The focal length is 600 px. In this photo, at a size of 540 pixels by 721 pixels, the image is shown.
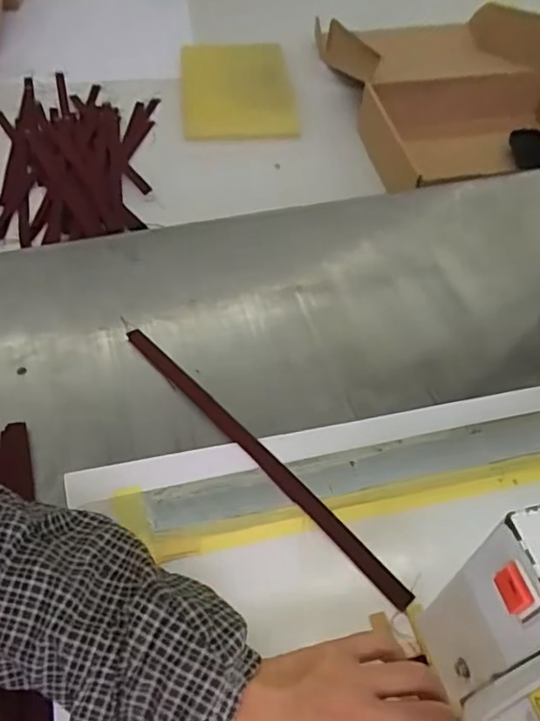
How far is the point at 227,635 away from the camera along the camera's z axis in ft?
1.151

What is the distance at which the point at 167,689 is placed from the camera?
1.058ft

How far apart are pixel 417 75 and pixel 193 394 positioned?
0.811 m

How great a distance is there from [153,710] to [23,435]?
278 millimetres

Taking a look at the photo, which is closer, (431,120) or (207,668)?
(207,668)

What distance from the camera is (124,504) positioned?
1.547 ft

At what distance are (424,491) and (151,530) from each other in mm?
225

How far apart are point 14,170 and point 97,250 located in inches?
16.94

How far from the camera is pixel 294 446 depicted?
52.5 cm

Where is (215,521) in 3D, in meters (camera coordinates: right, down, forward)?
(-0.043, 0.129, 0.468)

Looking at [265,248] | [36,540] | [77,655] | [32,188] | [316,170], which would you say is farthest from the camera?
[316,170]

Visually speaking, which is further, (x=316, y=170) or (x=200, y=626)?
(x=316, y=170)

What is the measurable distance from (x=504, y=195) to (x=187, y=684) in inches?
26.27

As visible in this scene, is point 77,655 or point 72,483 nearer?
point 77,655

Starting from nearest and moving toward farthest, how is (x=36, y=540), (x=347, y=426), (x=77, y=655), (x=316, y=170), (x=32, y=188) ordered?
(x=77, y=655) → (x=36, y=540) → (x=347, y=426) → (x=32, y=188) → (x=316, y=170)

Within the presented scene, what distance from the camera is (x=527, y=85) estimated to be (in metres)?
1.100

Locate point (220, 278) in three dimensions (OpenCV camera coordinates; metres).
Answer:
(-0.053, -0.083, 0.639)

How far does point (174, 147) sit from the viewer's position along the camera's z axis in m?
1.040

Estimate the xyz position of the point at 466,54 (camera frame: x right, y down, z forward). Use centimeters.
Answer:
(32.7, -51.1, 112.9)

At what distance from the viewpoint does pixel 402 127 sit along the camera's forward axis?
1.106 metres

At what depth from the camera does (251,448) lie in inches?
20.22

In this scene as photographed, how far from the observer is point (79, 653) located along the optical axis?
12.95 inches

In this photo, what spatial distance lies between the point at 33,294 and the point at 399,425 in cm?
38.7
